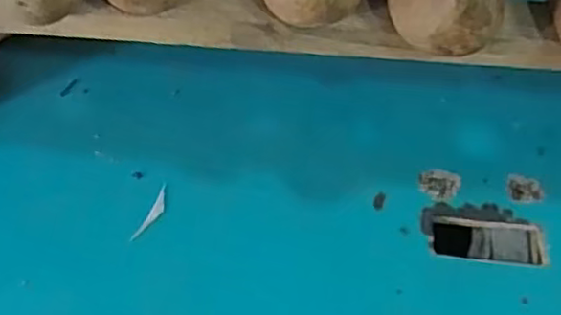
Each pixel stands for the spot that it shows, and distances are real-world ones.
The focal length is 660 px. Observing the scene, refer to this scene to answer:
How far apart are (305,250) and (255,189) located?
0.228 ft

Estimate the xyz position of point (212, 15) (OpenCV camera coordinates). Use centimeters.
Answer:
(-4.0, -8.1, 37.1)

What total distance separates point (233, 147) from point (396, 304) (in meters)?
0.192

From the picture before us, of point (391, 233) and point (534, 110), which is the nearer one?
point (391, 233)

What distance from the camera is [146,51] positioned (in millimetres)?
664

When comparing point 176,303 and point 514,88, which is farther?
point 514,88

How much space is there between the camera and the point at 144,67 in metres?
0.652

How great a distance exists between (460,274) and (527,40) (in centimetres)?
24.6

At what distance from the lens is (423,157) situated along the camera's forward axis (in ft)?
2.006

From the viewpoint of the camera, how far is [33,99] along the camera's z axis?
2.079 feet

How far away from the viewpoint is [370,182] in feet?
1.962

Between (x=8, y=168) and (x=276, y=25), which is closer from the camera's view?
(x=276, y=25)

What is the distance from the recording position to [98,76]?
2.124ft

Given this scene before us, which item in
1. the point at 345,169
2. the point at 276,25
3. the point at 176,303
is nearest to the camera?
the point at 276,25

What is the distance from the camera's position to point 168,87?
64.1 cm

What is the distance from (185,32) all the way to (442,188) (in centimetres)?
30.8

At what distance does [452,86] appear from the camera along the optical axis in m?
0.642

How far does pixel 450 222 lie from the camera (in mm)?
586

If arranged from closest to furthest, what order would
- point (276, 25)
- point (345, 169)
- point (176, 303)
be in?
point (276, 25)
point (176, 303)
point (345, 169)

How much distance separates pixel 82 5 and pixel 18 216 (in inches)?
10.67

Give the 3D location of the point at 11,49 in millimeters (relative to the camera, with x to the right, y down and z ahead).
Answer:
(-290, -116, 672)

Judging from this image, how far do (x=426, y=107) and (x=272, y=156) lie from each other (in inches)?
5.89

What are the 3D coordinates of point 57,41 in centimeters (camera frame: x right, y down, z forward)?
(-23.9, -12.4, 67.3)
